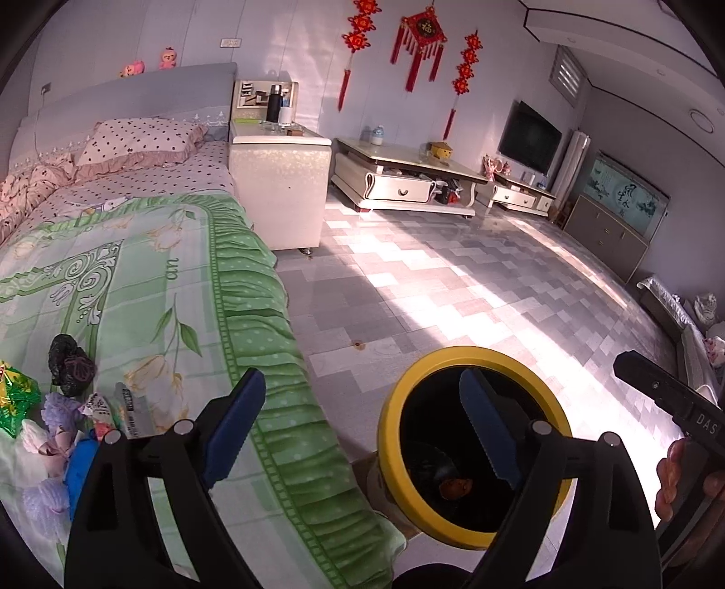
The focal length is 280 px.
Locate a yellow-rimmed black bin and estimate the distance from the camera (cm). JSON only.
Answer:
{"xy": [393, 422], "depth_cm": 26.7}

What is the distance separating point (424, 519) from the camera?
187 mm

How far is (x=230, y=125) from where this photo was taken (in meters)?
1.357

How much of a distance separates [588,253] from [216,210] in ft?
15.560

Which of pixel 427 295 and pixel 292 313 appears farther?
pixel 427 295

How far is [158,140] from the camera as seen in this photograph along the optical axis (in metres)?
0.993

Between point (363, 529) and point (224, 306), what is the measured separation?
335 millimetres

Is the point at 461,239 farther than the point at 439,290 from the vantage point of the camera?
Yes

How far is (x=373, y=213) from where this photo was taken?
210.0 centimetres

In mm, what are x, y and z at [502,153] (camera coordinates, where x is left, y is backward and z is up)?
(-1874, -3075, 1905)

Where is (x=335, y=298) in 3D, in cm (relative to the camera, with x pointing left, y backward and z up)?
(12.4, -123.7, -1.7)

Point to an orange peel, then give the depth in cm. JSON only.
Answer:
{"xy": [455, 487], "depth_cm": 38.6}

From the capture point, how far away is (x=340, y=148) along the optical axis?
86.92 inches

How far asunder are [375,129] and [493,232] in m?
1.481

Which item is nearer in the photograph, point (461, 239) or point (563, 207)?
point (461, 239)

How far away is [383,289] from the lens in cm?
136.7

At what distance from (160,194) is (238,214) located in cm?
45.9

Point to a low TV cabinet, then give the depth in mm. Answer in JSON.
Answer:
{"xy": [403, 181], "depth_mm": 1984}

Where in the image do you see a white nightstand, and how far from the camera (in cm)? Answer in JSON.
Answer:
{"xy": [278, 190], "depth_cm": 114.1}

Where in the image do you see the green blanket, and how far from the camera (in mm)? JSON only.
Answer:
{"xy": [149, 290], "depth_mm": 353}

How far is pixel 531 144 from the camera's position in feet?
10.264

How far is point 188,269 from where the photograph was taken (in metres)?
0.403

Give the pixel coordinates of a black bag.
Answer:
[67, 365]
